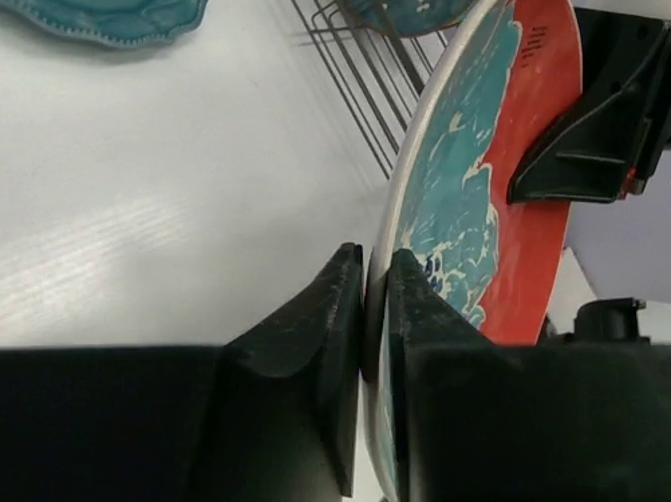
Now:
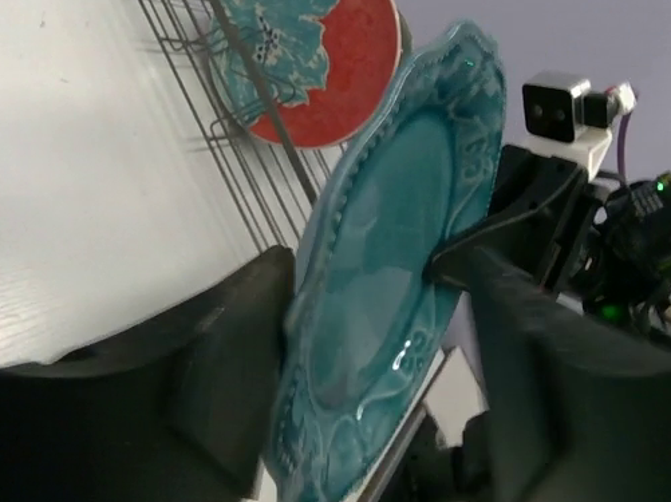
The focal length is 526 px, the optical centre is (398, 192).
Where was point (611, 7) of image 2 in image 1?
out of view
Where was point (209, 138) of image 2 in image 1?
[312, 31]
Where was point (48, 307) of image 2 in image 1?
[184, 181]
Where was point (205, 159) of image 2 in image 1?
[310, 54]
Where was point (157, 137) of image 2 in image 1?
[264, 31]
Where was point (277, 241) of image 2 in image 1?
[387, 138]
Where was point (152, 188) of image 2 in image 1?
[264, 78]
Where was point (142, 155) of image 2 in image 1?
[252, 48]
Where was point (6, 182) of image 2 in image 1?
[138, 71]
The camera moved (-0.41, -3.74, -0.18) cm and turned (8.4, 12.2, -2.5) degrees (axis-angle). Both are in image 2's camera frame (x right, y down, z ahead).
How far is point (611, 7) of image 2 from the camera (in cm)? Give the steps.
In image 1: out of view, so can't triangulate
Estimated depth ≈ 74.4 cm
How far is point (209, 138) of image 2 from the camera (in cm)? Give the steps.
In image 1: (312, 31)
Lens distortion: small
With the camera's turn undone = (312, 31) rotated by (-8.4, -12.2, 2.5) degrees = (202, 100)
Parallax in y = 100 − 138 = -38 px
Pixels from centre = 100 − 192 = -92 px
Depth = (focal length × move down − pixels from centre × move ahead) / parallax = (526 × (-3.74) − (-92) × (-0.18)) / (-38) = (-1967.24 − 16.56) / (-38) = -1983.8 / (-38) = 52.2 cm
